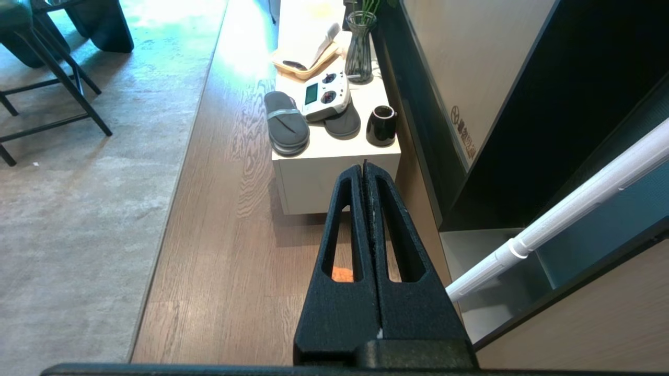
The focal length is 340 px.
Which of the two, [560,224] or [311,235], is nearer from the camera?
[560,224]

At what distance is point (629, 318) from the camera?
38.5cm

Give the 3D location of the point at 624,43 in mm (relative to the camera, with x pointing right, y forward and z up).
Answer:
(417, 480, 208)

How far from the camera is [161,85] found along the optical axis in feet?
5.958

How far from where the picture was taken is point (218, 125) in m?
1.630

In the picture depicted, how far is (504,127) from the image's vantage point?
587 mm

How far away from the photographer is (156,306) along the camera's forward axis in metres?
1.108

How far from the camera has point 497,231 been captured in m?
0.844

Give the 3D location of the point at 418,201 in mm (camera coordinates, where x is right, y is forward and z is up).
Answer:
(250, 1008, -39)

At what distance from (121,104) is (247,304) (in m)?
1.299

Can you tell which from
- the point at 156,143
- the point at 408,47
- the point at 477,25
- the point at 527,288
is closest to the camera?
the point at 477,25

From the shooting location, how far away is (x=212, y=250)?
1230 millimetres

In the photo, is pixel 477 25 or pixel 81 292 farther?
pixel 81 292

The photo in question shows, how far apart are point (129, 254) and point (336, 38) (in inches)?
44.42

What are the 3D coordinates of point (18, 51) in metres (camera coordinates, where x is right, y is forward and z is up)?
(-1.692, 1.788, 0.730)

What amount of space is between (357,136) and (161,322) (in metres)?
0.864

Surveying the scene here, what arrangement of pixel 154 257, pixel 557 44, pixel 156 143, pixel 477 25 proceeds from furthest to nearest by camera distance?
pixel 156 143 > pixel 154 257 > pixel 477 25 > pixel 557 44

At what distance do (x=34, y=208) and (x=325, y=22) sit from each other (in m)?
1.372

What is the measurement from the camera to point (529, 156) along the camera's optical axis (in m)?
0.653

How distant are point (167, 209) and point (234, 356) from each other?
64.2 centimetres

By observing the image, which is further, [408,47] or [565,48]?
[408,47]

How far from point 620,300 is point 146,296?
123.9 cm

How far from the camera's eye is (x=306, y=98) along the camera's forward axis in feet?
3.500
